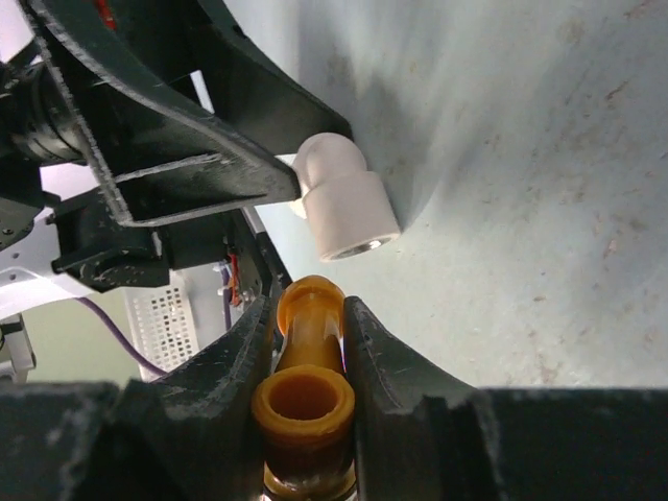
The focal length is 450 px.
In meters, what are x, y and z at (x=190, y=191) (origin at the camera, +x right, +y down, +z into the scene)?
(-0.064, -0.026, 0.196)

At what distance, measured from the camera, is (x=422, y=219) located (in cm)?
18.8

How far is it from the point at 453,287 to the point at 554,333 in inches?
1.76

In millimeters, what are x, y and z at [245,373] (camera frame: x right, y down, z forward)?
(-17, 24, 86)

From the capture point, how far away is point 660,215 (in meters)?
0.109

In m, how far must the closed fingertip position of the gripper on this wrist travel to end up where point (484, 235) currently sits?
0.066

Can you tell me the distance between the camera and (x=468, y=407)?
36 millimetres

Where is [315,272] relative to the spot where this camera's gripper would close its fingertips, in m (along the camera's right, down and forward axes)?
(-0.004, -0.003, 0.147)

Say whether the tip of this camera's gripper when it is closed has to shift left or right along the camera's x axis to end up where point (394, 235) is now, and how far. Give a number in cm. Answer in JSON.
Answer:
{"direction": "right", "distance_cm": 3.5}

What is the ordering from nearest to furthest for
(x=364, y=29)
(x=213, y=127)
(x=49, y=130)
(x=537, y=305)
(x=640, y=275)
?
(x=640, y=275) → (x=537, y=305) → (x=213, y=127) → (x=364, y=29) → (x=49, y=130)

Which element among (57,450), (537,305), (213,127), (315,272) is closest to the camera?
(57,450)

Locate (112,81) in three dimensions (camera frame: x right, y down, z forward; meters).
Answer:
(-0.083, -0.063, 0.163)

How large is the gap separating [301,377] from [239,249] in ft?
1.088

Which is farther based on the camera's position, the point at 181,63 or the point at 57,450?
the point at 181,63

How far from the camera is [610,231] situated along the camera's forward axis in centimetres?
12.0

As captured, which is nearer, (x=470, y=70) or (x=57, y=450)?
(x=57, y=450)

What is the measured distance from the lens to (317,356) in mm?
116

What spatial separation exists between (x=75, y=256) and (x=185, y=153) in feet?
0.733

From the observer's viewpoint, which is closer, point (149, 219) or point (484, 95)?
point (484, 95)

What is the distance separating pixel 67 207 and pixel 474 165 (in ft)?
1.141

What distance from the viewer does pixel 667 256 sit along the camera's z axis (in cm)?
10.9

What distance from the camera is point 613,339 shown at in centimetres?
12.5

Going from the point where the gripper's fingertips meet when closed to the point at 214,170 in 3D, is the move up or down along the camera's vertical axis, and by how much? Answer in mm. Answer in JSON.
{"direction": "up", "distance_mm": 51}

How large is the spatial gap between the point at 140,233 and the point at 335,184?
0.243 meters

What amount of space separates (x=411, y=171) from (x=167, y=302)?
27.13 inches

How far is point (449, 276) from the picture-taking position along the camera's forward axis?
7.07 inches

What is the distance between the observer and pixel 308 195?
0.203 metres
